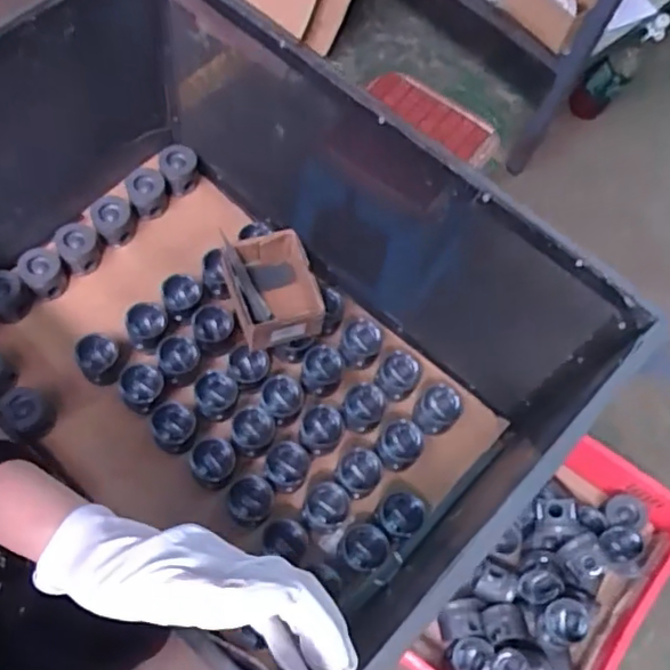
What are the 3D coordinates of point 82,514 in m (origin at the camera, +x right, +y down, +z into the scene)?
(-0.134, 0.095, 0.334)

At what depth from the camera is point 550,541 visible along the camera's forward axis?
1.400 metres

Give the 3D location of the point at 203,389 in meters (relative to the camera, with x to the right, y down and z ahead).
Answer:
(-0.256, 0.108, 1.265)

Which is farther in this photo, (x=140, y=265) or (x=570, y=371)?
(x=140, y=265)

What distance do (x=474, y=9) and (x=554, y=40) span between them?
25.5 cm

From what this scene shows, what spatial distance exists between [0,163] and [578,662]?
4.894 ft

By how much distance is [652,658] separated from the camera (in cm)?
146.8

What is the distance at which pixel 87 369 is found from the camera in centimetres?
122.6

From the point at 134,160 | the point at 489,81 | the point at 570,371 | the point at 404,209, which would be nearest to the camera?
the point at 570,371

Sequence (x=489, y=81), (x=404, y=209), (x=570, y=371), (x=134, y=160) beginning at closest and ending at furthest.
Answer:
1. (x=570, y=371)
2. (x=404, y=209)
3. (x=134, y=160)
4. (x=489, y=81)

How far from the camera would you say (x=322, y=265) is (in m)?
1.460

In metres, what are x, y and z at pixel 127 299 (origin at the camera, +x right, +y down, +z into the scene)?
(-0.452, -0.073, 1.424)

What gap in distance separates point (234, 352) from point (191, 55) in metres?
0.565

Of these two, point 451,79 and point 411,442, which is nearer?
point 411,442

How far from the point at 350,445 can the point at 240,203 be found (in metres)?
0.630

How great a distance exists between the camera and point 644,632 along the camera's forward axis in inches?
59.26

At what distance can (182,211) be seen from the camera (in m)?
1.465

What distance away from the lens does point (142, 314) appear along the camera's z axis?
1.311 m

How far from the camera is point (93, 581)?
0.306m

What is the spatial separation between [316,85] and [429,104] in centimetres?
33.7

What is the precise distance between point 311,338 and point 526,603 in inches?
27.77

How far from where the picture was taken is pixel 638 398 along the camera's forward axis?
69.71 inches

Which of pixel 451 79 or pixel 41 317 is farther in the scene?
pixel 451 79
